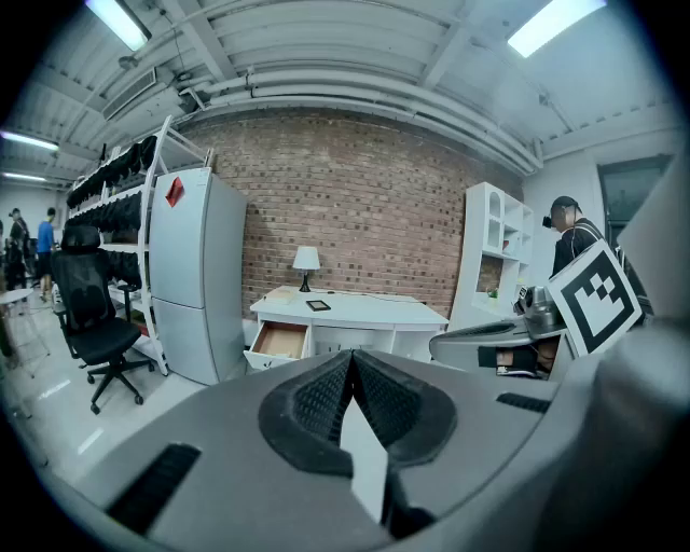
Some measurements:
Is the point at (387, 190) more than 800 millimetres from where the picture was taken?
Yes.
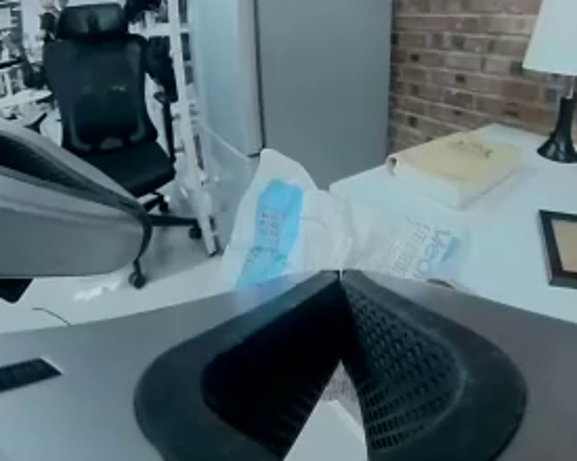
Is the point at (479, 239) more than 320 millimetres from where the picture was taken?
Yes.
